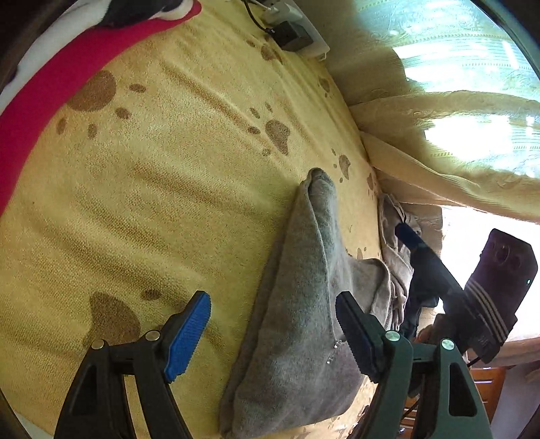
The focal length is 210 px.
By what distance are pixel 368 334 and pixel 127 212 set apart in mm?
140

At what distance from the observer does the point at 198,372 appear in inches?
5.02

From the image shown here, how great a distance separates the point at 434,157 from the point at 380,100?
0.524 feet

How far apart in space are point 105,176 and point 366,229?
1.286 ft

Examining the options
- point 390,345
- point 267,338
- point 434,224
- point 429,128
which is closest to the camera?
point 390,345

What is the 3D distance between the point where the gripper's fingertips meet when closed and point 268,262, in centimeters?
5.3

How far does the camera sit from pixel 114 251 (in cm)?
9.7

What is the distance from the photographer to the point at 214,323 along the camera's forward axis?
14.2 centimetres

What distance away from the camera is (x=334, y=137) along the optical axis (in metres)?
0.297

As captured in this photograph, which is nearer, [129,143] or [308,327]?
[129,143]

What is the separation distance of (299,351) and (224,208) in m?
0.127

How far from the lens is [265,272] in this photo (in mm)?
179

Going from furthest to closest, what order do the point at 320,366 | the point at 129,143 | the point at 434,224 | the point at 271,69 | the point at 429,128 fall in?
1. the point at 434,224
2. the point at 429,128
3. the point at 271,69
4. the point at 320,366
5. the point at 129,143

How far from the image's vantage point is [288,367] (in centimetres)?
14.2

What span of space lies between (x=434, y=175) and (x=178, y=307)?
42.0cm

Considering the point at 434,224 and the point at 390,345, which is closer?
the point at 390,345

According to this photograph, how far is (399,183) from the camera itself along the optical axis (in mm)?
416

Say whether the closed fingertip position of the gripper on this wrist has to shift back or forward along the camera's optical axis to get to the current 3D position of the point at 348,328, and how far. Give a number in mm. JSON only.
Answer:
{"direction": "back", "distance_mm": 45}

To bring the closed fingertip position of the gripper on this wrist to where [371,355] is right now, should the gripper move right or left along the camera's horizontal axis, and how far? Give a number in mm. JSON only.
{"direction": "right", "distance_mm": 37}

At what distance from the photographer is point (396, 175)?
0.363 metres

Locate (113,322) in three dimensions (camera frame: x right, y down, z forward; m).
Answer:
(-0.097, 0.051, 0.092)

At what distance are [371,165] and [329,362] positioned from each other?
0.402m

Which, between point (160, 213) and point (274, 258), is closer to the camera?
point (160, 213)

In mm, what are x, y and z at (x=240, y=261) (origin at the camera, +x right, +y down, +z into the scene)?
(-26, 19, 164)

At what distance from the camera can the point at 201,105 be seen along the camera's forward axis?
0.454ft

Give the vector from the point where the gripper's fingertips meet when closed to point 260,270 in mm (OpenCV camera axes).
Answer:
(-11, -7, 47)

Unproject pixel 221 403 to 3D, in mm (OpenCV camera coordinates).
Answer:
(-44, 142, 133)
